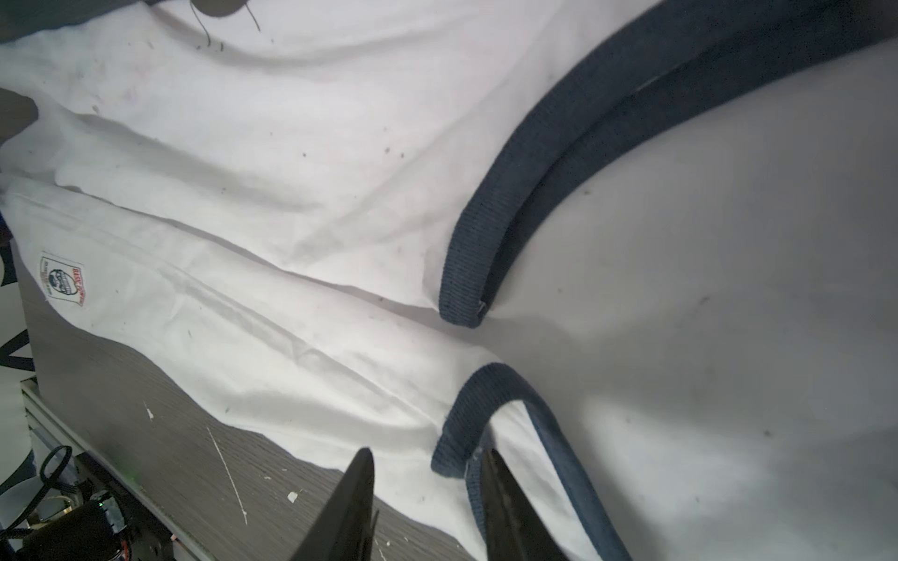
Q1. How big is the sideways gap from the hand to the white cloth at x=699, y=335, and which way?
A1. Right by 8.7 cm.

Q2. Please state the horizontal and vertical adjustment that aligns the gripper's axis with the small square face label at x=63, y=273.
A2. Left by 35.6 cm, down by 4.3 cm.

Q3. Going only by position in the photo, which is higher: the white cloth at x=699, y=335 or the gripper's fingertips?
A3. The white cloth at x=699, y=335.

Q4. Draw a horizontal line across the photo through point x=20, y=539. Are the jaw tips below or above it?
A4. Above.

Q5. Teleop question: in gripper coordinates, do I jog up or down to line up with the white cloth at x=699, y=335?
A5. Up.

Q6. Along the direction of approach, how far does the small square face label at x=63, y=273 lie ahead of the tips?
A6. 21.8 cm.

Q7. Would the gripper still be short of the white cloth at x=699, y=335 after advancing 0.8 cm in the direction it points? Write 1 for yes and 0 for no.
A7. 1

